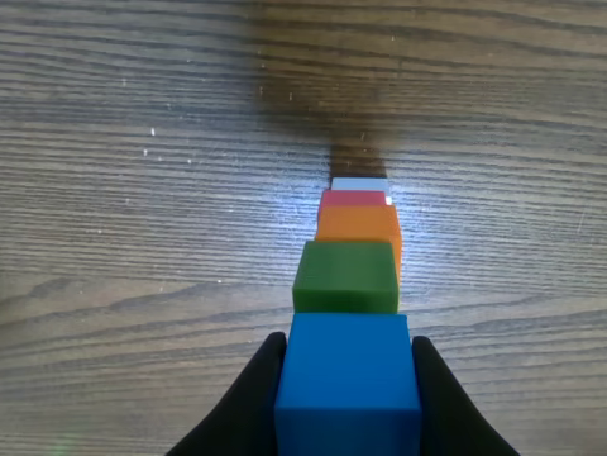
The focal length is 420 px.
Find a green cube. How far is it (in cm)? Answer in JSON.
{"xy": [347, 271], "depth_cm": 10.7}
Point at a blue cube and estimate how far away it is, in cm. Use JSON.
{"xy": [347, 398], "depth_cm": 7.3}
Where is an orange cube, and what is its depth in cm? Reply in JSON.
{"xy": [364, 223], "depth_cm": 13.0}
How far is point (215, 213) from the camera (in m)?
0.205
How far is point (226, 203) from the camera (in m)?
0.202
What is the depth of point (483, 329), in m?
0.229
